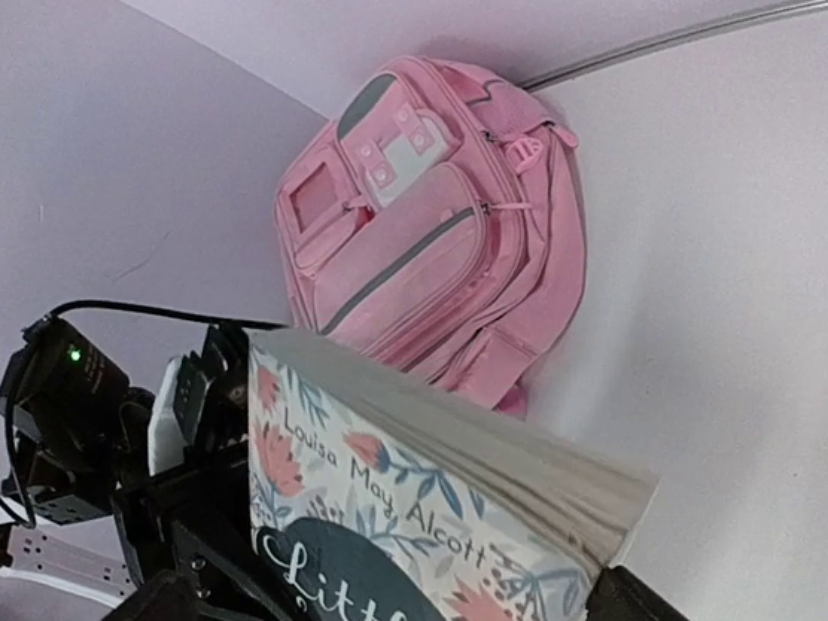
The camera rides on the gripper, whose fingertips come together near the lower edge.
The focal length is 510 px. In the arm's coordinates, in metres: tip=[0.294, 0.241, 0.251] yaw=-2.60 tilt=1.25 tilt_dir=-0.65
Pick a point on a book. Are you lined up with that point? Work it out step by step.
Book: pixel (423, 550)
Spot straight below the gripper: (496, 604)
Error right in the picture ≈ -0.017 m
Error up in the picture ≈ 0.016 m
Picture right, in the arm's axes = (cos(yaw), sin(yaw)) = (cos(-2.60), sin(-2.60)) = (-0.857, -0.516)
Picture up, in the arm's axes = (-sin(yaw), cos(yaw)) = (0.516, -0.857)
Move = error right × picture right + error up × picture up = -0.017 × (-0.857, -0.516) + 0.016 × (0.516, -0.857) = (0.023, -0.005) m
Target = tip + move = (0.294, 0.241) + (0.023, -0.005) = (0.317, 0.236) m
Distance to move = √(0.023² + (-0.005)²) = 0.024 m
Lined up (within 0.02 m)? 0.024 ≥ 0.02, so no
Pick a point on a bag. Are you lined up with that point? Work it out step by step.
Bag: pixel (438, 237)
Spot straight below the gripper: (496, 604)
Error right in the picture ≈ -0.126 m
Error up in the picture ≈ 0.317 m
Picture right, in the arm's axes = (cos(yaw), sin(yaw)) = (cos(-2.60), sin(-2.60)) = (-0.857, -0.516)
Picture up, in the arm's axes = (-sin(yaw), cos(yaw)) = (0.516, -0.857)
Move = error right × picture right + error up × picture up = -0.126 × (-0.857, -0.516) + 0.317 × (0.516, -0.857) = (0.272, -0.207) m
Target = tip + move = (0.294, 0.241) + (0.272, -0.207) = (0.566, 0.034) m
Distance to move = √(0.272² + (-0.207)²) = 0.342 m
Lined up (within 0.02 m)? 0.342 ≥ 0.02, so no
